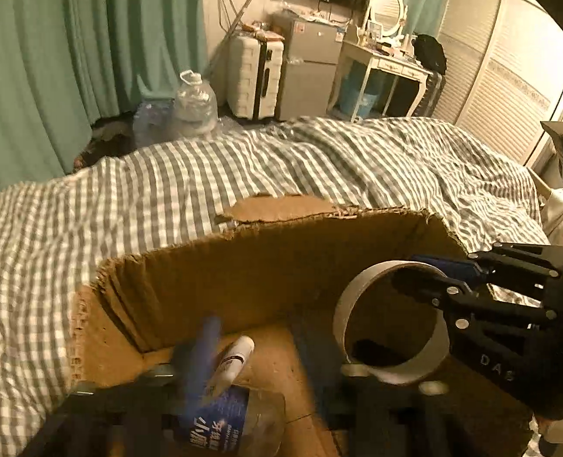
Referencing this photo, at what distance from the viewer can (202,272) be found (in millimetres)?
160

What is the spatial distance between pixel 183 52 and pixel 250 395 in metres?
2.011

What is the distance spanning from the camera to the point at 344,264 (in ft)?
0.726

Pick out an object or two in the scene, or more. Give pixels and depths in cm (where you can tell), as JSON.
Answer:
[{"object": "white tape roll", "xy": [392, 325], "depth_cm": 24.2}, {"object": "white suitcase", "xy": [255, 73], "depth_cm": 149.2}, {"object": "dressing table", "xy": [388, 66], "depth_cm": 168.4}, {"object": "open cardboard box", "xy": [244, 268], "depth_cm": 17.4}, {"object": "bed stand water jugs", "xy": [194, 103]}, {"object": "grey-and-white checked bedcover", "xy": [222, 173], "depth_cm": 37.1}]

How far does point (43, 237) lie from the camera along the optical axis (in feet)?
0.835

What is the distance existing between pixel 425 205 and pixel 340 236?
317 mm

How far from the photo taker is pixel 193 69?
5.372 feet

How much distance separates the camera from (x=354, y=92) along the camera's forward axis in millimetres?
1956

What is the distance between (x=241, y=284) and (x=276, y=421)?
107 mm

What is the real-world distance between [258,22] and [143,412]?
214.3cm

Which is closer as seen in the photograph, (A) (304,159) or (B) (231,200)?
(B) (231,200)

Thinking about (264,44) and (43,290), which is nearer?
(43,290)

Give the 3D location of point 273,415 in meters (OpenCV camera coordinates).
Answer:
(-0.003, 0.135, 0.159)

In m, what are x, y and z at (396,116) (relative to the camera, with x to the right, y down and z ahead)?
(1.185, -1.151, 2.367)

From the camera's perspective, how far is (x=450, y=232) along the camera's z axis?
19.4 cm

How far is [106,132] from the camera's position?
1471 millimetres

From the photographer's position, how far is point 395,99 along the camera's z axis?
2.314m

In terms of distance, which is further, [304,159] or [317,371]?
[304,159]
